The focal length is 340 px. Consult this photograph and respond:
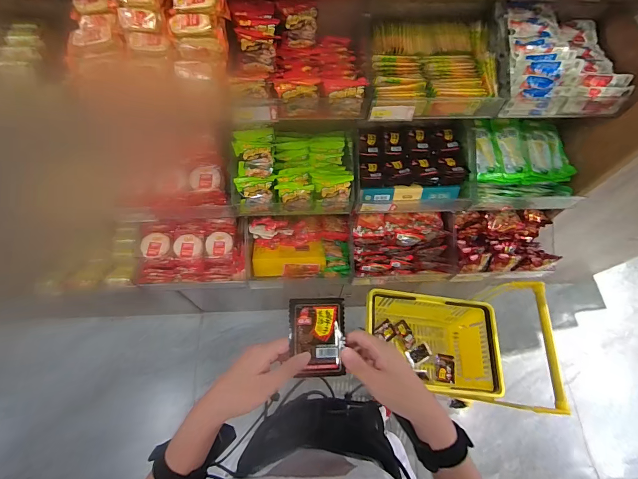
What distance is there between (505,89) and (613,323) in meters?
1.632

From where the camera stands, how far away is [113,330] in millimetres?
1552

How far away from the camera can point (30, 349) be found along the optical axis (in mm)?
1478

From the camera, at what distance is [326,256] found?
1.021m

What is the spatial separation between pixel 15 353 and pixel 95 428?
0.489 meters

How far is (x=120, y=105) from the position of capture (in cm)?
75.5

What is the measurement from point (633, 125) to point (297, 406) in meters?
0.931

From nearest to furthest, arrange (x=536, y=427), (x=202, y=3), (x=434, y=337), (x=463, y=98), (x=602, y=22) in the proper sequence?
(x=202, y=3), (x=463, y=98), (x=602, y=22), (x=434, y=337), (x=536, y=427)

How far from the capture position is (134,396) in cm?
143.9

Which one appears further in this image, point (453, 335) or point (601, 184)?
point (453, 335)

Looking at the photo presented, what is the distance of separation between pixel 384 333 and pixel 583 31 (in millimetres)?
1010

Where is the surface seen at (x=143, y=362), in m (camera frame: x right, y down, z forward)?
(-0.766, 0.539, 1.499)

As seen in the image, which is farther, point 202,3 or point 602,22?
point 602,22

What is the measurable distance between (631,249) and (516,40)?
970 millimetres

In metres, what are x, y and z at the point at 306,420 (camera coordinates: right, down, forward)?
(-0.018, 0.273, 0.515)

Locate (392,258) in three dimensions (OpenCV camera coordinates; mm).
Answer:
(218, 55, 1012)

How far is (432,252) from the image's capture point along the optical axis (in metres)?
1.015

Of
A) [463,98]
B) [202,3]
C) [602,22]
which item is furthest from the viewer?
[602,22]

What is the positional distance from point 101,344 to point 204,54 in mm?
1411

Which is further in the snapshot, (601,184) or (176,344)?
(176,344)

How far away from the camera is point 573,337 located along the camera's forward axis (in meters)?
1.543

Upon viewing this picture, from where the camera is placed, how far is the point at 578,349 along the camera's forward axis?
1.499m

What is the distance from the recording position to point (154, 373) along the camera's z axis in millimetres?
1480
